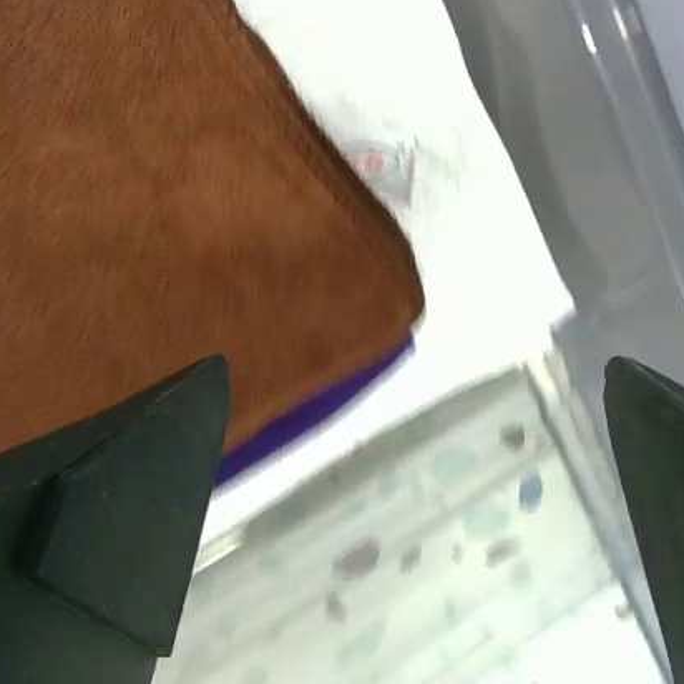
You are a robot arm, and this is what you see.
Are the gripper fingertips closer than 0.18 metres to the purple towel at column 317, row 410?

Yes.

